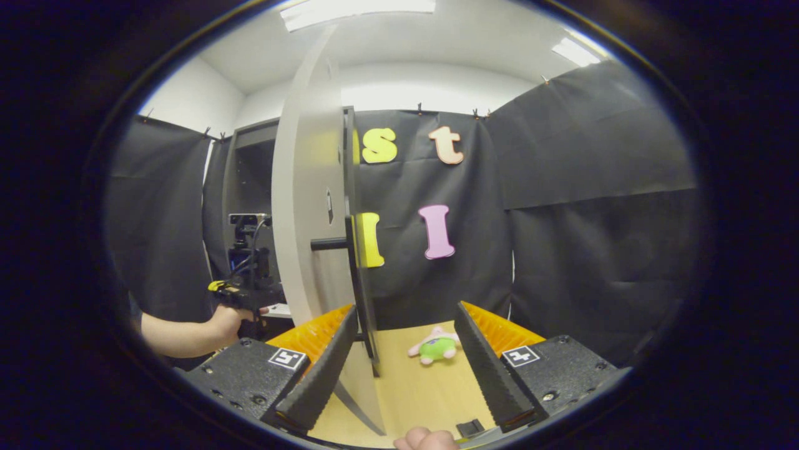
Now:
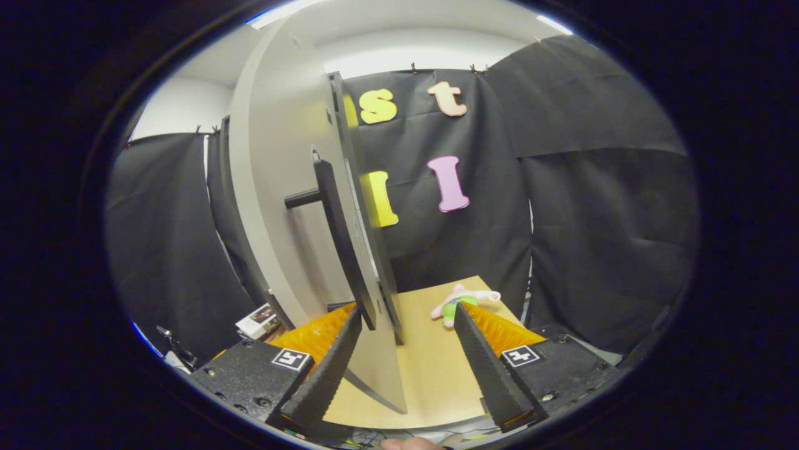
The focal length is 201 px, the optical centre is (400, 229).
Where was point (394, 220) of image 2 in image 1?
[380, 262]
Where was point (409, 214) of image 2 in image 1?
[395, 258]
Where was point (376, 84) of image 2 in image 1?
[381, 121]
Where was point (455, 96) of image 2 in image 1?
[454, 143]
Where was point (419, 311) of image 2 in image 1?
[397, 348]
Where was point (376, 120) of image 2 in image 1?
[376, 160]
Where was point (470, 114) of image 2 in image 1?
[465, 162]
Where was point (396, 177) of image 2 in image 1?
[386, 221]
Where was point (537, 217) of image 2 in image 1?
[519, 267]
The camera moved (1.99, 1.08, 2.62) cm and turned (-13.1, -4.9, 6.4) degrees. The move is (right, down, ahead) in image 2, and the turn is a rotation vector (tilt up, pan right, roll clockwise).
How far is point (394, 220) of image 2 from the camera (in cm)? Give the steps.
Same point in image 1: (380, 262)
Lens distortion: small
Without the rotation = (380, 262) rotated by (13.1, 4.9, -6.4) degrees = (399, 217)
Shift in x = 399 - 394 = 5 px, too small to triangulate
Estimated depth ≈ 99.1 cm
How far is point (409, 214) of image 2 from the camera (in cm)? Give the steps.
Same point in image 1: (395, 258)
Lens distortion: small
Without the rotation = (395, 258) rotated by (13.1, 4.9, -6.4) degrees = (413, 211)
Shift in x = 413 - 409 = 4 px, too small to triangulate
Estimated depth ≈ 98.2 cm
